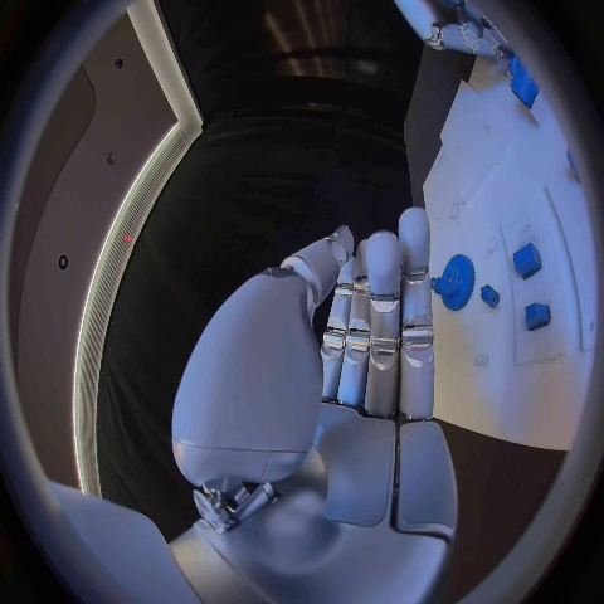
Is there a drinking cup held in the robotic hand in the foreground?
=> No, there is not.
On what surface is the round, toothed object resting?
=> The blue gear is resting on the white table surface.
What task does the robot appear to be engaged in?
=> Possibly handling or assembling small parts.
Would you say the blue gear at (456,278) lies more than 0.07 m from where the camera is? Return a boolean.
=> true
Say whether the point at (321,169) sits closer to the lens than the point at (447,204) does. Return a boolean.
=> false
